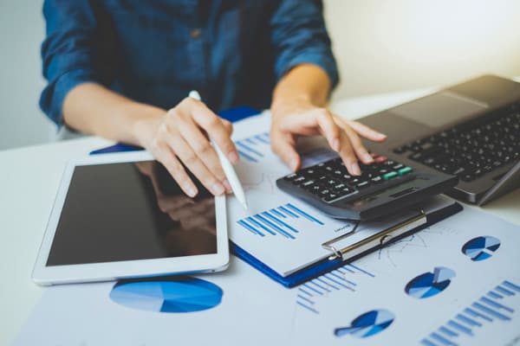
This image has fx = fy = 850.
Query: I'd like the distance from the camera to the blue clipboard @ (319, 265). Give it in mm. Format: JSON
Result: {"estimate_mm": 776}
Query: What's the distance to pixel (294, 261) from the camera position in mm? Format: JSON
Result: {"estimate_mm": 769}
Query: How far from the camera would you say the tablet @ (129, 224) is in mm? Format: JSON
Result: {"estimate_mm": 825}
